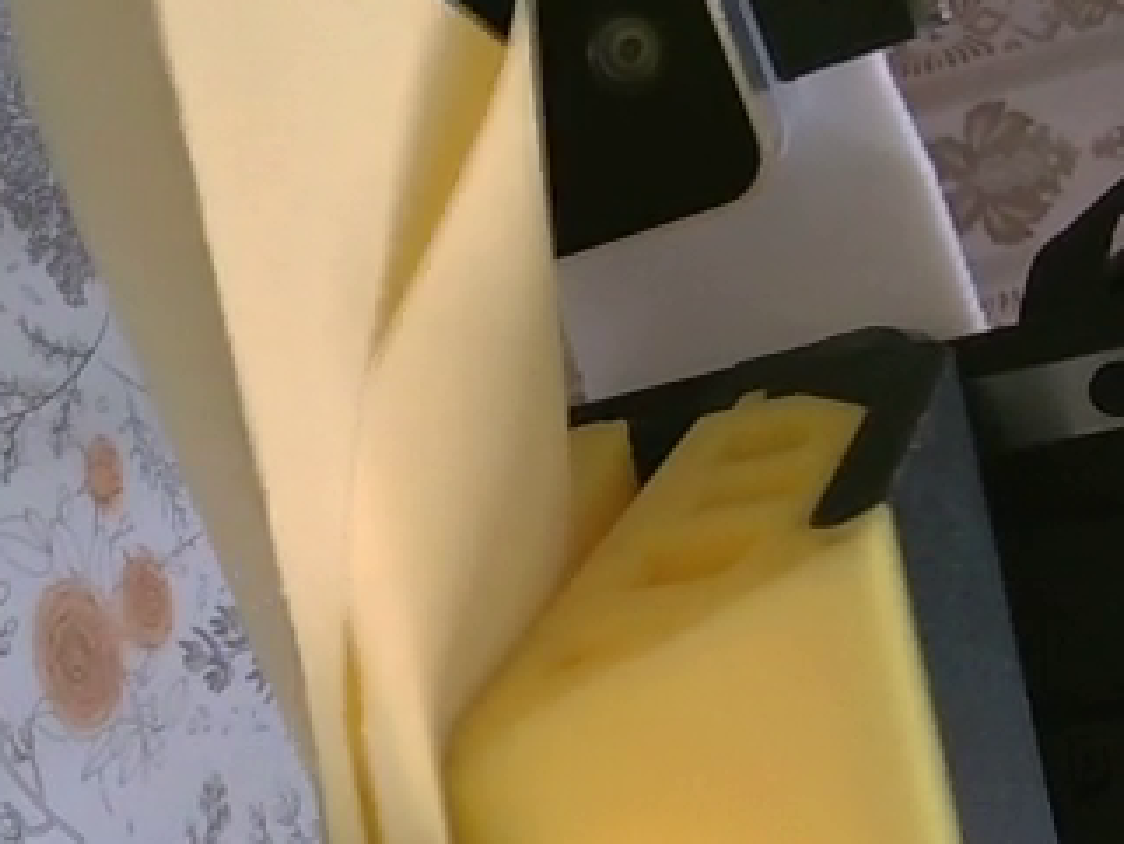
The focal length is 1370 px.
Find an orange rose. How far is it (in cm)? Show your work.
Pixel: (71, 639)
Edges: (77, 579), (77, 730)
Size in pixels = 730 - 579 = 151 px
Physical size ~ 3.9 cm
Depth = focal length * physical size / size in pixels = 1370 * 3.9 / 151 = 35.4 cm
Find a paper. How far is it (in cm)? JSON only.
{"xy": [299, 148], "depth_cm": 8.7}
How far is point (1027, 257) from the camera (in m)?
0.63
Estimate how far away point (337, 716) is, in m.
0.08
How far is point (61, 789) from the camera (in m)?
0.33
